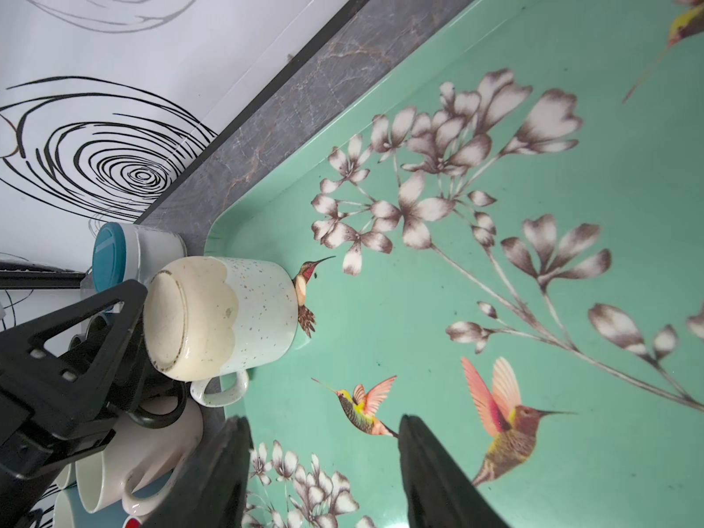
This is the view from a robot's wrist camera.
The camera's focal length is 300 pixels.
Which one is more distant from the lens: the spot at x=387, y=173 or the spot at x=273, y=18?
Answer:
spot at x=273, y=18
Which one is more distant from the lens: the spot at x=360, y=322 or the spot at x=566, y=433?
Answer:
spot at x=360, y=322
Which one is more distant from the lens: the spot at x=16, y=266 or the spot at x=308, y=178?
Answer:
spot at x=16, y=266
